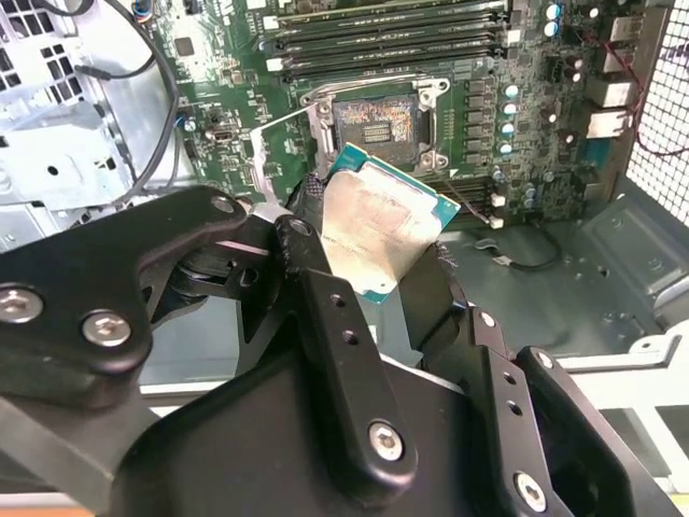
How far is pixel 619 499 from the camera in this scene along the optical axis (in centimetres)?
7.9

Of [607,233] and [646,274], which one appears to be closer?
[646,274]

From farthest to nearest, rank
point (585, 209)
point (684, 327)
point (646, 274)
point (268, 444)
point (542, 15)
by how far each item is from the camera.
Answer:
point (585, 209) → point (542, 15) → point (646, 274) → point (684, 327) → point (268, 444)

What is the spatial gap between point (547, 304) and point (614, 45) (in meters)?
0.166

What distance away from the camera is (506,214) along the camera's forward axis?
0.345 m

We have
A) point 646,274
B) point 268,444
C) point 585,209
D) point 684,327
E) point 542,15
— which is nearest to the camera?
point 268,444

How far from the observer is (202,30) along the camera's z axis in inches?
10.73

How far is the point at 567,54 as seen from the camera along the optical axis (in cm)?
27.4

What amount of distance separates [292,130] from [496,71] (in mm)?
145

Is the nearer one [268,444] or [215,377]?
[268,444]

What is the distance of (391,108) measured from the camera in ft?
0.973

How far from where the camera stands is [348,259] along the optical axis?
6.03 inches

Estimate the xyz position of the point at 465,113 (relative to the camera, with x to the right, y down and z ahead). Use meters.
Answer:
(0.086, -0.100, 0.298)

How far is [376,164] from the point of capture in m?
0.135

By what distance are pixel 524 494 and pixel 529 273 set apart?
0.267 m

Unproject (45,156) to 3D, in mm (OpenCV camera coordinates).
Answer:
(-167, -56, 238)

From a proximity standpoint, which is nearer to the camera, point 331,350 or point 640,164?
point 331,350

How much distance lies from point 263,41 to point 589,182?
0.807ft

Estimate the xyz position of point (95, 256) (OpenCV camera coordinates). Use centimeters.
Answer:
(-4.2, 0.0, 7.1)

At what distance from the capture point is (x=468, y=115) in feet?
0.969

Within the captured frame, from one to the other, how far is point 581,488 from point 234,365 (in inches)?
8.09

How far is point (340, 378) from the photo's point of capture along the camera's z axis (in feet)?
0.224

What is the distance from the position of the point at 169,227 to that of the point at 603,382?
248mm
